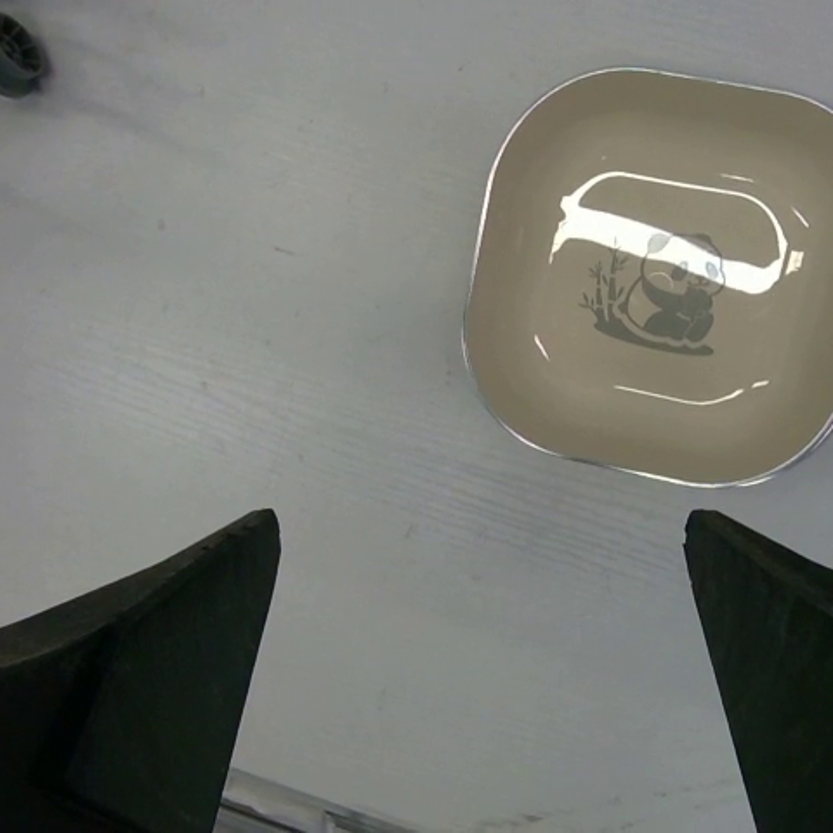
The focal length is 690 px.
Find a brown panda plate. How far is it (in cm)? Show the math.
Location: (689, 233)
Endpoints: (638, 473), (717, 81)
Apparent size = sqrt((717 - 638)^2 + (473 - 81)^2) = 400 px
Real size: about 14.5 cm
Distance from the camera = focal length * real size / apparent size = 690 * 14.5 / 400 = 25.0 cm
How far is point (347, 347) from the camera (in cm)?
32.4
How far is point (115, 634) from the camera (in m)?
0.084
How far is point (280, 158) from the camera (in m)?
0.314
